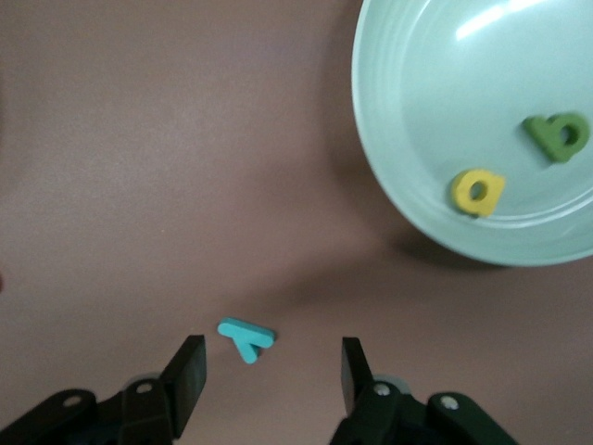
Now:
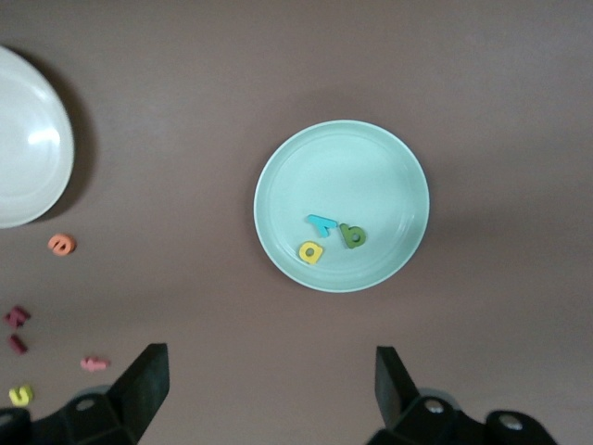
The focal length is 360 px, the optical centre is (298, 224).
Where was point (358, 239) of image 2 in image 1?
[572, 138]
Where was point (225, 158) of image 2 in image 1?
[263, 29]
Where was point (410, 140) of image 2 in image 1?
out of view
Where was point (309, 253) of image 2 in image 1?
[476, 194]
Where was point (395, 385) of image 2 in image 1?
on the gripper
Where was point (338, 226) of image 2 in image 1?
[523, 125]
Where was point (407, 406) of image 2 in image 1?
on the gripper
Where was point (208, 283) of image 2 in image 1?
[278, 303]
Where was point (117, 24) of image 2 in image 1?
out of view
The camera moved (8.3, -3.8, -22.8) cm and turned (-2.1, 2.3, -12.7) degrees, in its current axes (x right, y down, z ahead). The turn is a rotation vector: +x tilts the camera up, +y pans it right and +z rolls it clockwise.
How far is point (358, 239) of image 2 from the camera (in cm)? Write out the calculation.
Match in image 1: (572, 138)
Lens distortion: small
Without the rotation = (572, 138) rotated by (2.1, -2.3, 12.7) degrees = (565, 186)
Disparity in x = 565 - 358 = 207 px
Pixels from centre = 565 - 298 = 267 px
Depth = (focal length · move right - pixels from centre · move ahead) / disparity = (360 · 8.3 - 267 · (-22.8)) / 207 = (2988 - (-6087.6)) / 207 = 9075.6 / 207 = 43.8 cm
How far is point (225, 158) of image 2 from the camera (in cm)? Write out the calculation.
Match in image 1: (263, 29)
Lens distortion: small
Without the rotation = (263, 29) rotated by (2.1, -2.3, 12.7) degrees = (294, 7)
Disparity in y = 7 - 158 = -151 px
Pixels from centre = 7 - 224 = -217 px
Depth = (focal length · move down - pixels from centre · move ahead) / disparity = (360 · (-3.8) - (-217) · (-22.8)) / (-151) = (-1368 - 4947.6) / (-151) = -6315.6 / (-151) = 41.8 cm
